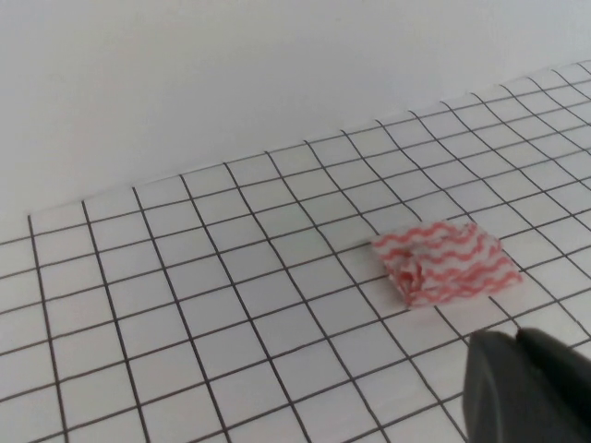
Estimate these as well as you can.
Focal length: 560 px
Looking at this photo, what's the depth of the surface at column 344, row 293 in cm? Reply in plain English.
From where the picture was taken, the surface at column 344, row 293 is about 47.1 centimetres away.
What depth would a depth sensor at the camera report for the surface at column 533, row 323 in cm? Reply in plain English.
The z-distance from the camera to the surface at column 533, row 323 is 45.0 centimetres.
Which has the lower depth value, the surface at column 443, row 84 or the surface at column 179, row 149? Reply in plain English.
Of the surface at column 443, row 84 and the surface at column 179, row 149, the shallower in depth is the surface at column 179, row 149.
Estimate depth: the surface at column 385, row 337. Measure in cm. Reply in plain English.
The surface at column 385, row 337 appears at a camera distance of 43.8 centimetres.
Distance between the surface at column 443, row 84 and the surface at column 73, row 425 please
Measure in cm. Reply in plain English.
A straight line from the surface at column 443, row 84 to the surface at column 73, row 425 would be 52.9 centimetres long.
